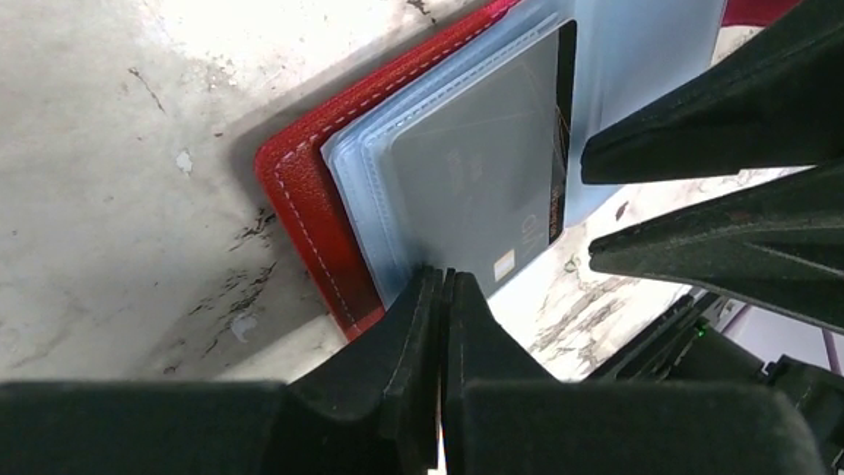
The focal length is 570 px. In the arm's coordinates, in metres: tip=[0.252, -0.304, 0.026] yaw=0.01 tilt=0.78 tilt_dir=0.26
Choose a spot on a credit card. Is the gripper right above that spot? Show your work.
Credit card: at (472, 168)
Going straight down, the gripper lands at: (411, 257)
Error right in the picture ~ 0.013 m
Error up in the picture ~ 0.028 m
Picture right, in the arm's axes = (cos(yaw), sin(yaw)) = (cos(0.01), sin(0.01)) = (1.000, 0.010)
Picture up, in the arm's axes = (-sin(yaw), cos(yaw)) = (-0.010, 1.000)
Move = error right * picture right + error up * picture up = 0.013 * (1.000, 0.010) + 0.028 * (-0.010, 1.000) = (0.013, 0.028) m
Goal = tip + move = (0.252, -0.304) + (0.013, 0.028) = (0.265, -0.276) m
Distance to move = sqrt(0.013**2 + 0.028**2) = 0.031 m
Lined up (within 0.02 m)? 0.031 >= 0.02, so no
